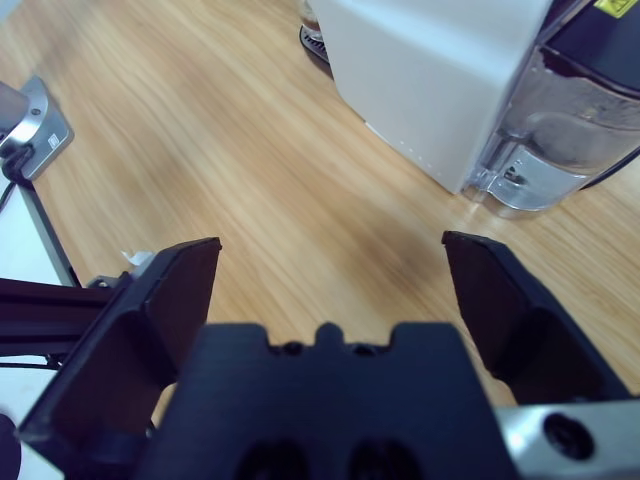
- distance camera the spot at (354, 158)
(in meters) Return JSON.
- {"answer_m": 0.32}
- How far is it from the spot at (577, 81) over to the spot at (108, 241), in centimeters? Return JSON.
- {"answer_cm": 46}
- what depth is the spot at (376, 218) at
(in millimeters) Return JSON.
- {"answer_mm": 299}
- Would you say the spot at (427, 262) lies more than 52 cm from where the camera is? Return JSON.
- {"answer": false}
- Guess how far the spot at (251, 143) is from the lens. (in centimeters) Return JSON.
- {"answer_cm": 35}
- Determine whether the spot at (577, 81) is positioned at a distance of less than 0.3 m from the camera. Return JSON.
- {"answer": true}
